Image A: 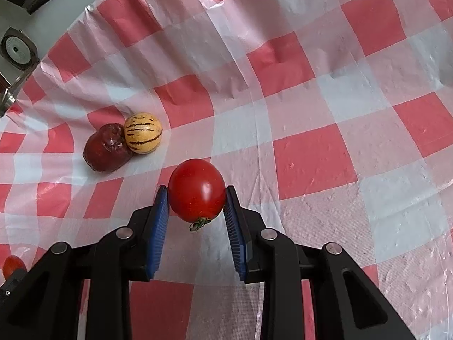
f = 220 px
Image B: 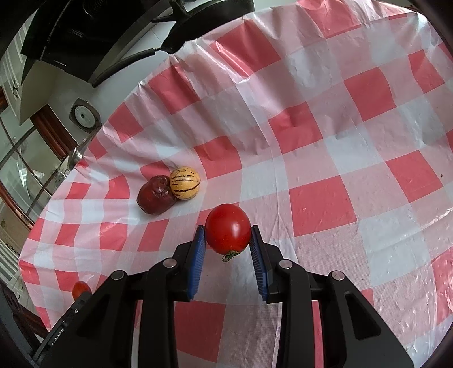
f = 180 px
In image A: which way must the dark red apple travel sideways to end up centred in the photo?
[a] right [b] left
a

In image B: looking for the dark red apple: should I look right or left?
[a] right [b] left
b

